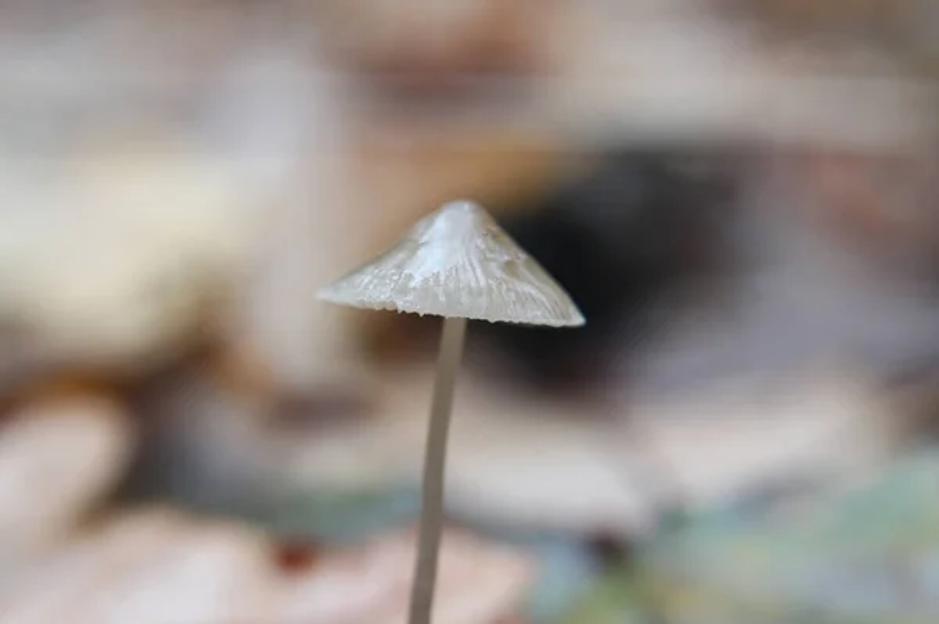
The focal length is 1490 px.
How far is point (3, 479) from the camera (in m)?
0.15
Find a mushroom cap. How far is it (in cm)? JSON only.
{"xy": [457, 276], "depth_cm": 11.2}
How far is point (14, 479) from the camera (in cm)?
14.9
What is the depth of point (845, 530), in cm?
14.9
